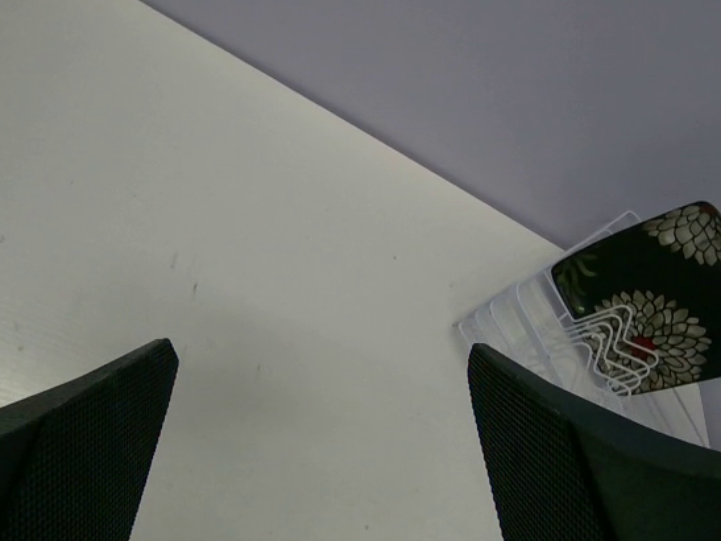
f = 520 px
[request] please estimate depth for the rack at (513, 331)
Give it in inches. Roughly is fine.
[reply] approximately 25 inches
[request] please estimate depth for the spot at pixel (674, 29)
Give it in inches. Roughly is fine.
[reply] approximately 19 inches
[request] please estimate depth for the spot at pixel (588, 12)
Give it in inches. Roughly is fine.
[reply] approximately 18 inches
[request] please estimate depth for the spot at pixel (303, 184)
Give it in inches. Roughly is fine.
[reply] approximately 21 inches
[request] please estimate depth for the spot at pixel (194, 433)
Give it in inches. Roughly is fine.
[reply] approximately 15 inches
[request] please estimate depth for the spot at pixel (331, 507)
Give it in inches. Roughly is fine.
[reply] approximately 17 inches
